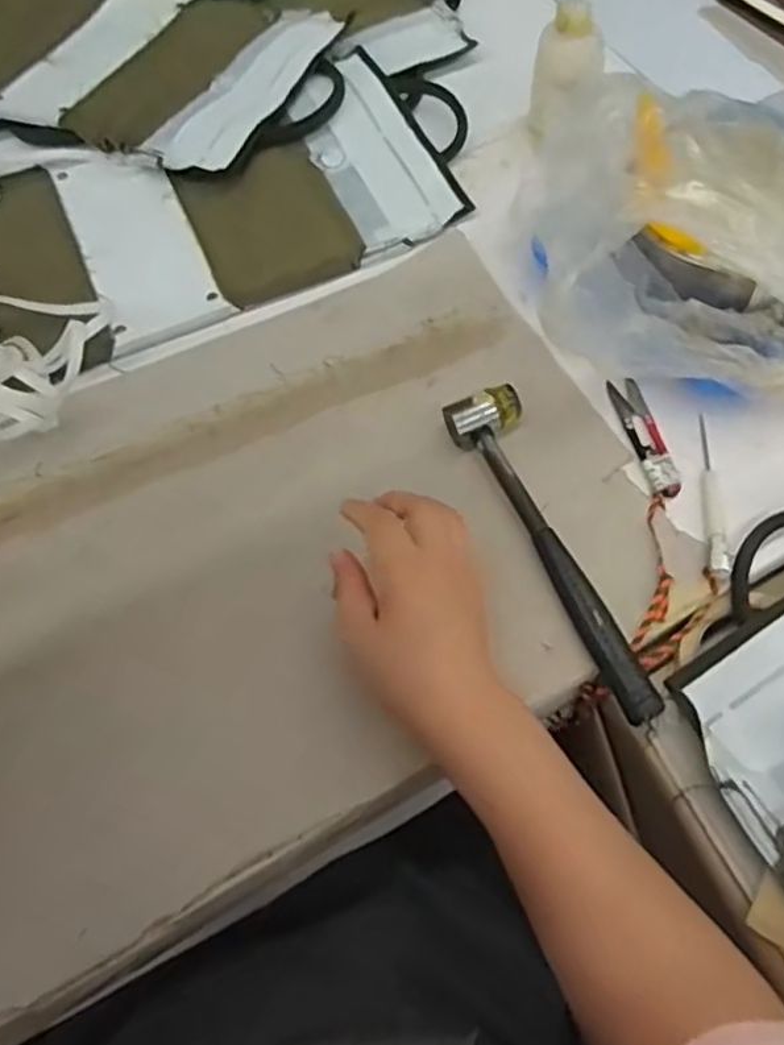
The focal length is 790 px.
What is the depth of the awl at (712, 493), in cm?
52.9
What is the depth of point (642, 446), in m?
0.549
